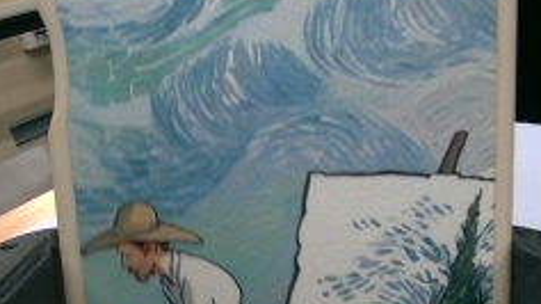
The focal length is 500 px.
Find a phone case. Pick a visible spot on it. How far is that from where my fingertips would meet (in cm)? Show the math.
Where the fingertips would meet: pixel (269, 254), depth ≈ 11.4 cm
Phone case: pixel (281, 136), depth ≈ 7.9 cm
Ahead = object depth - fingertip depth = 7.9 - 11.4 = -3.5 cm
Right of the fingertips ≈ -0.1 cm
Down from the fingertips ≈ -2.1 cm
Total distance = √(ahead² + right² + down²) = √((-3.5)² + (-0.1)² + (-2.1)²) = 4.1 cm
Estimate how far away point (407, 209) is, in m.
0.079
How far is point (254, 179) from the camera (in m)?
0.080
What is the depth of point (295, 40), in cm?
7.8
